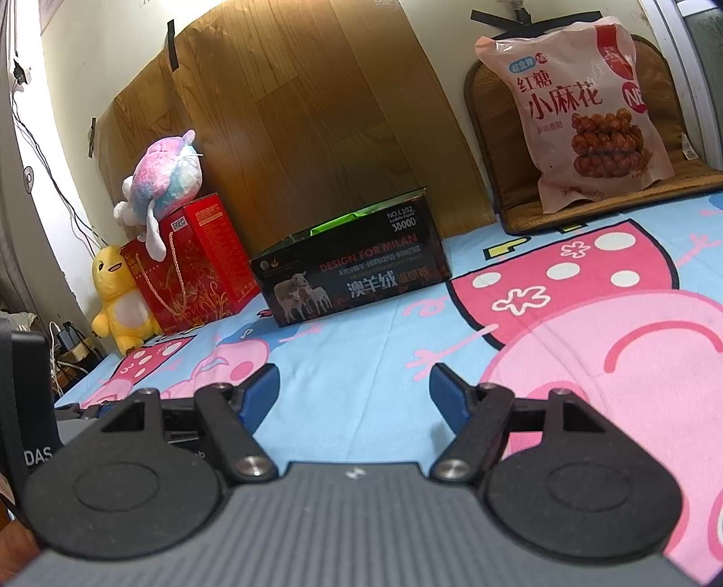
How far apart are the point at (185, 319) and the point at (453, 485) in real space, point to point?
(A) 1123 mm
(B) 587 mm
B

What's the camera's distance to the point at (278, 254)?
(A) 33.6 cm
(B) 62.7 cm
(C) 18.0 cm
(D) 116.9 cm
A

